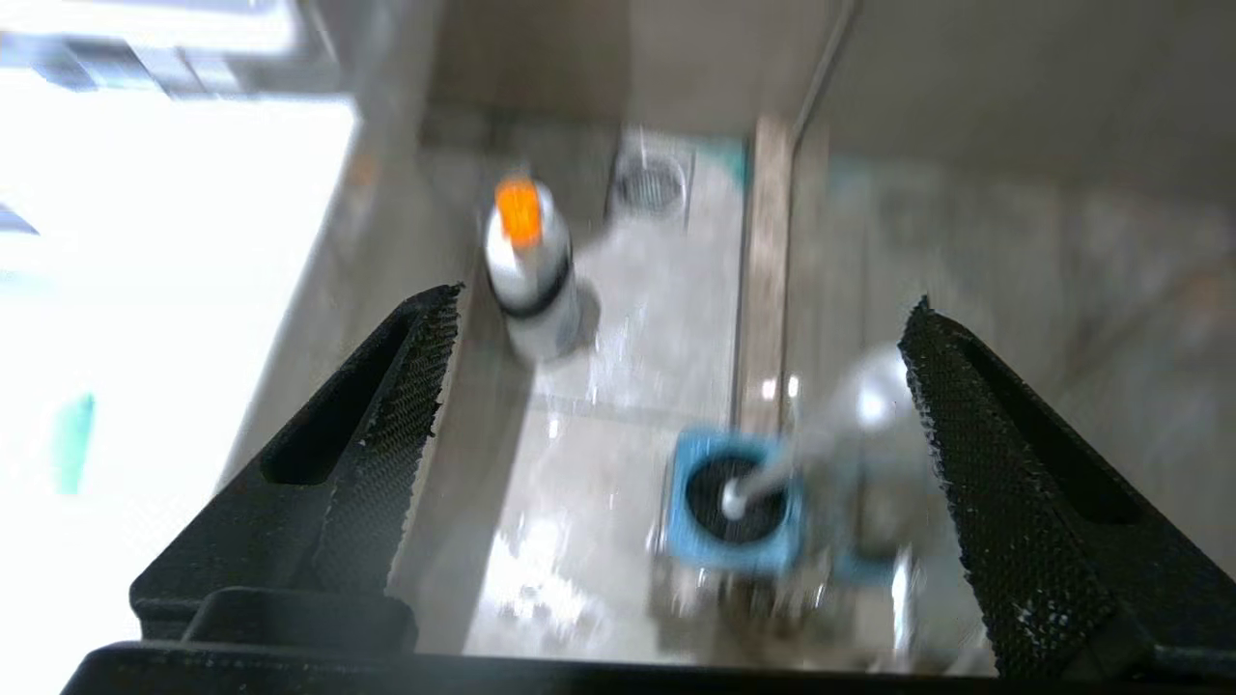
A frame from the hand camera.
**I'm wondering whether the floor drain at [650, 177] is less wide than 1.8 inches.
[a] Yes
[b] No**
[b]

